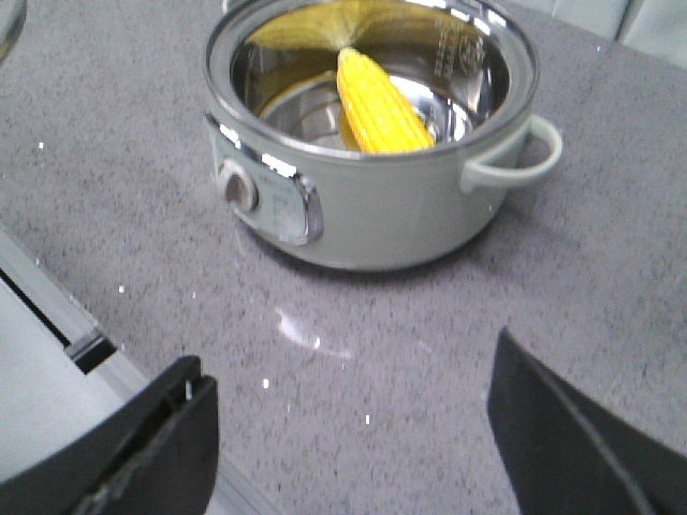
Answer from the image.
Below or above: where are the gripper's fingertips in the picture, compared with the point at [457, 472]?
above
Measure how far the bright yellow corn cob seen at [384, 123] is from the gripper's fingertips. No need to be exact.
12 in
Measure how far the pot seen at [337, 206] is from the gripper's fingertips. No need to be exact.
9 in
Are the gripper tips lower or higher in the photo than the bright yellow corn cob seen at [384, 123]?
lower
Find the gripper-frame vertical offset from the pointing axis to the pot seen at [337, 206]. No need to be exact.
down: 1 in
